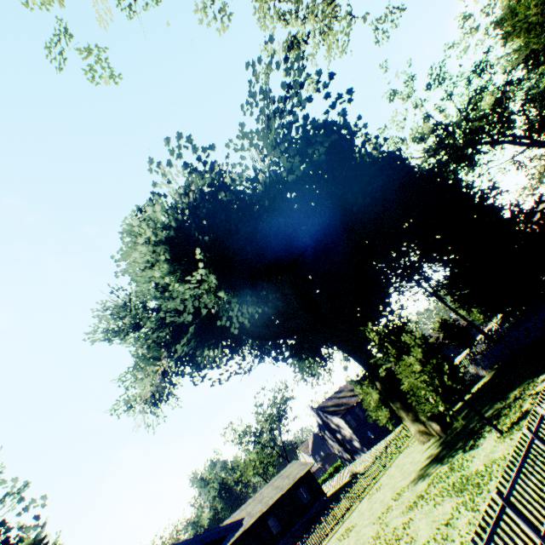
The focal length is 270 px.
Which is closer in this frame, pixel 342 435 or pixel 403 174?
pixel 403 174

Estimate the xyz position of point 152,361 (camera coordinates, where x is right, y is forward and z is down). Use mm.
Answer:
(-11676, 26594, 8685)

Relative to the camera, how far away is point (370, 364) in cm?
2530

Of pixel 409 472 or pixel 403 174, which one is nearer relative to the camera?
pixel 409 472

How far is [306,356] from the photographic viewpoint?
32.8 metres

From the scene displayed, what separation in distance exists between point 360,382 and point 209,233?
2259 centimetres

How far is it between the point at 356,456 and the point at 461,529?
47103mm

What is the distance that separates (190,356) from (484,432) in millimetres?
24659

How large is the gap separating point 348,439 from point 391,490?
3380 centimetres

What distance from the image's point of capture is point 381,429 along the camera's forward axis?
4872cm

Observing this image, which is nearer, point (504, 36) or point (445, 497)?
point (445, 497)

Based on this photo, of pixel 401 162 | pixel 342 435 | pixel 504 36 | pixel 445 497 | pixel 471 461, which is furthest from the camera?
pixel 342 435

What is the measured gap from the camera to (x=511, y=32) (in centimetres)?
1742

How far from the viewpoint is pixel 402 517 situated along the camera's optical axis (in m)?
13.8

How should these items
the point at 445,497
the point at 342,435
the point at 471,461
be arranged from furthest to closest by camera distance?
the point at 342,435
the point at 471,461
the point at 445,497

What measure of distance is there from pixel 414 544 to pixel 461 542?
3168 mm

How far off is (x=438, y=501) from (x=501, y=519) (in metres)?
7.82

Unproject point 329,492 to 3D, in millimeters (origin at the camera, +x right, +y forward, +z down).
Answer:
(9532, 45188, 36503)

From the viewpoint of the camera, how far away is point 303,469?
37375 mm

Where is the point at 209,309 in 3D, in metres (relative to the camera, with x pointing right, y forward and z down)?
(-5.39, 23.14, 3.15)

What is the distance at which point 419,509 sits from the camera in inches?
509

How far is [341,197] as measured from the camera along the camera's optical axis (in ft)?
69.0

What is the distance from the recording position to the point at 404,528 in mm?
12398
